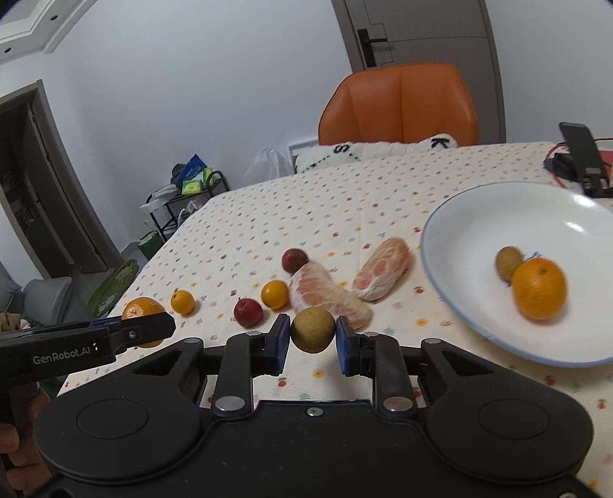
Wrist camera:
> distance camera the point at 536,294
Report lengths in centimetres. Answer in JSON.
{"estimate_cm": 14.1}
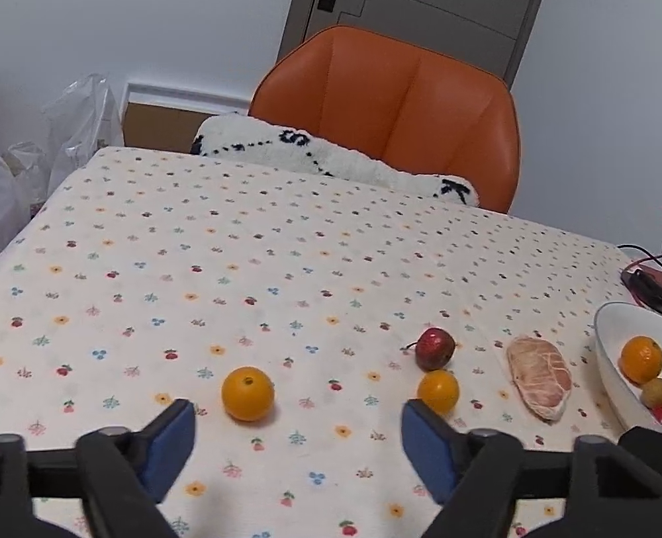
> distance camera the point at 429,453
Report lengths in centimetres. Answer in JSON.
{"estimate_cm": 11.9}
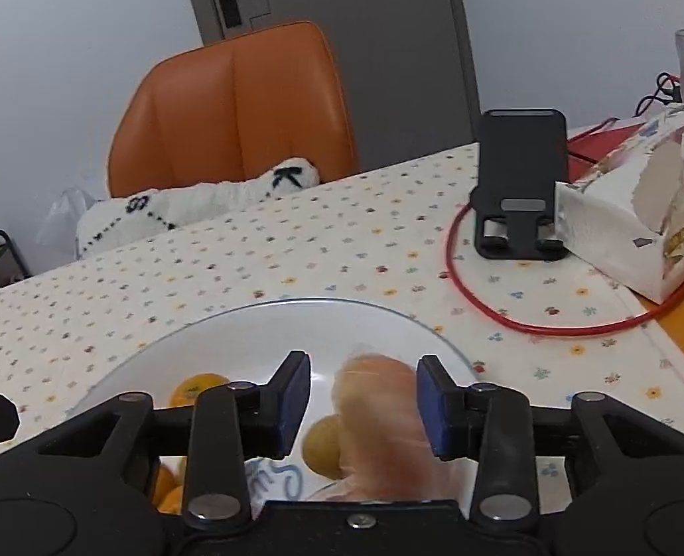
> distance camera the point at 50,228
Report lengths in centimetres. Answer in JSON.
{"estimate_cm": 144.9}
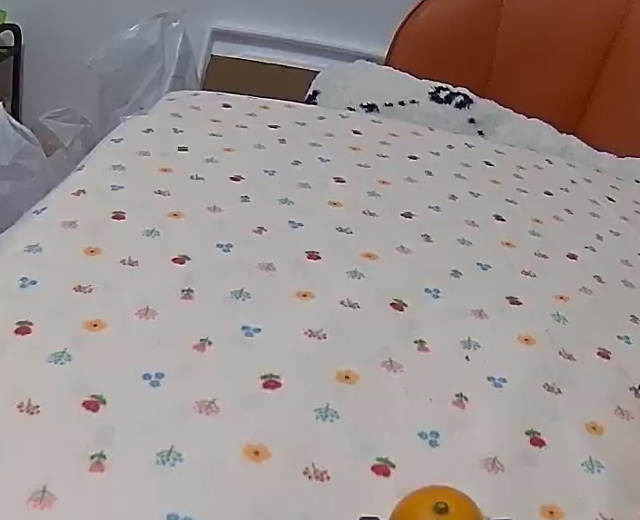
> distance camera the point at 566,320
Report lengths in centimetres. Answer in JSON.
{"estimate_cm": 28.1}
